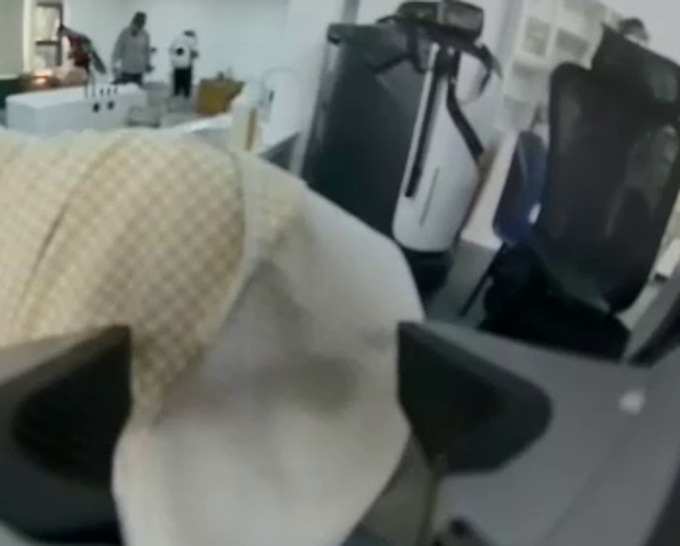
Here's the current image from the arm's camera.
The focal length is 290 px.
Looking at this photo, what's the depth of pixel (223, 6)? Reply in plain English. I'd say 323.9 cm.
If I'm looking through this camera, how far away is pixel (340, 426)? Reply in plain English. Close to 13.2 cm.
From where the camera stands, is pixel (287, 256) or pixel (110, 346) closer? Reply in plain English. Going with pixel (110, 346).
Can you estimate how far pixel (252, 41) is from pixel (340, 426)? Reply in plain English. Looks like 533.5 cm.
